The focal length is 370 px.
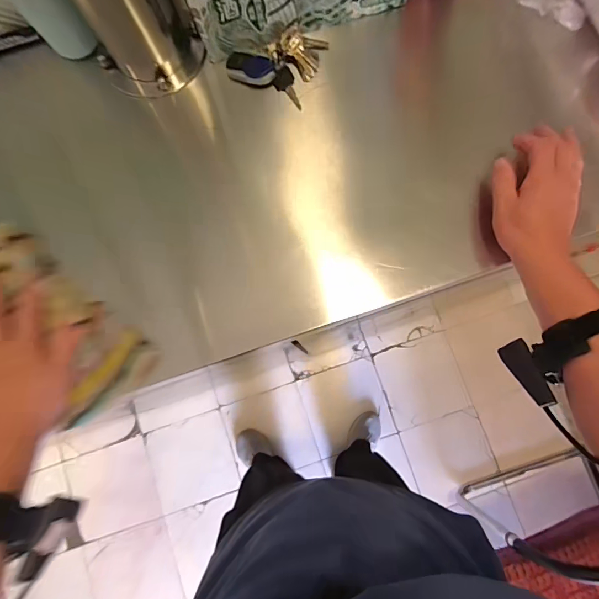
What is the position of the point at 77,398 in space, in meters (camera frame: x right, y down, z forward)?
(-0.242, 0.110, 0.416)

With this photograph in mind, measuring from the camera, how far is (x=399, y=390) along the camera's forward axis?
4.659ft

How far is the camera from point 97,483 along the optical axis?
58.51 inches

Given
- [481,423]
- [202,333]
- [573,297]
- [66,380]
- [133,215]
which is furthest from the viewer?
[481,423]

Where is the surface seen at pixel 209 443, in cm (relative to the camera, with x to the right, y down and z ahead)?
(-34.8, 56.7, 145.1)

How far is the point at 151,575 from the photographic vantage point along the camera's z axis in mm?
1504

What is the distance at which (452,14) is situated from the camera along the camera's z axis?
1.869 ft

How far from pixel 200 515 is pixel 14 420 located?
124.6 cm

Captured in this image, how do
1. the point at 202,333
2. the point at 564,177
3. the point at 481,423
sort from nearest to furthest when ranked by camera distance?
the point at 564,177, the point at 202,333, the point at 481,423

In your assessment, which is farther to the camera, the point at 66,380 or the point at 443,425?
the point at 443,425

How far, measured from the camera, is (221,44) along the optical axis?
48.6 cm

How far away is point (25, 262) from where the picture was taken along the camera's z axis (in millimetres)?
440

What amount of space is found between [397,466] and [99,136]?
1384mm

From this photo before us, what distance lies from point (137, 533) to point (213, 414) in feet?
1.970

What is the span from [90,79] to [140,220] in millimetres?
502

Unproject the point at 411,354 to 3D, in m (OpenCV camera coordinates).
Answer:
(0.446, 0.220, 1.431)

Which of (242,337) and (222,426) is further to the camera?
(222,426)

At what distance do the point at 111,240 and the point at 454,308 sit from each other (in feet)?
3.924

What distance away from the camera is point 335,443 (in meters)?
1.412

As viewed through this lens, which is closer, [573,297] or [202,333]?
[573,297]

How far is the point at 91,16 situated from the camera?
1.449 feet

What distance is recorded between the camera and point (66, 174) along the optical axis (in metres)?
0.957

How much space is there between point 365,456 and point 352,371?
0.312 m
